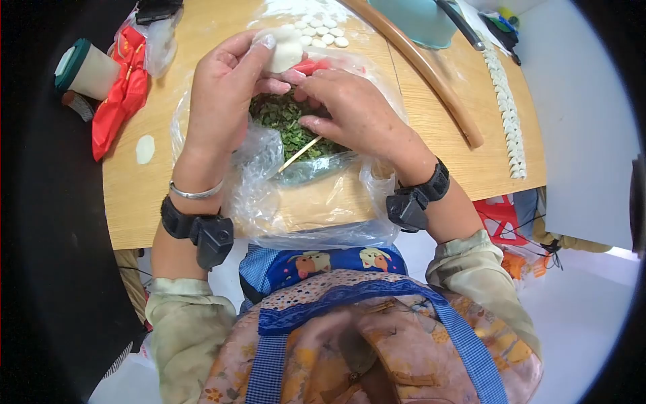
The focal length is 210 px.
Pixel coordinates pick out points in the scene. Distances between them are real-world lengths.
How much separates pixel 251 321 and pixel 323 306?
3.45 inches

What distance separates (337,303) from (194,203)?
17.8 cm

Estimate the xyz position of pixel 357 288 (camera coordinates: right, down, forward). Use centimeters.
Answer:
(2.9, 9.2, 22.1)

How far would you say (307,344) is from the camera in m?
0.152

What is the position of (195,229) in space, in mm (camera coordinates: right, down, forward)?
(-143, 23, 182)

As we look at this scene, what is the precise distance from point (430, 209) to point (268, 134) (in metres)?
0.217

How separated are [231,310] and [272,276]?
115mm

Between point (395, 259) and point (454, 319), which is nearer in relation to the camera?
point (454, 319)

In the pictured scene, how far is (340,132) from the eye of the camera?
20.6 centimetres

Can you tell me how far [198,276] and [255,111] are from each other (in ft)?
0.720

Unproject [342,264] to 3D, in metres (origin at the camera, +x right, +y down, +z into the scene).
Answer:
(0.019, 0.104, 0.363)

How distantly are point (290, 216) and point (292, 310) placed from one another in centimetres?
12.1

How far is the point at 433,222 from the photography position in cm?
25.9

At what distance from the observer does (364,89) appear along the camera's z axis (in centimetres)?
18.2

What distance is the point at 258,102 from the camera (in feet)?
0.727

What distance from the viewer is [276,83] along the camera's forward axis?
0.546ft

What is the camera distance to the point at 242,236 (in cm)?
25.7

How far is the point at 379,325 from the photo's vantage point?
0.559ft

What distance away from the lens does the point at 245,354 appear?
15.9cm
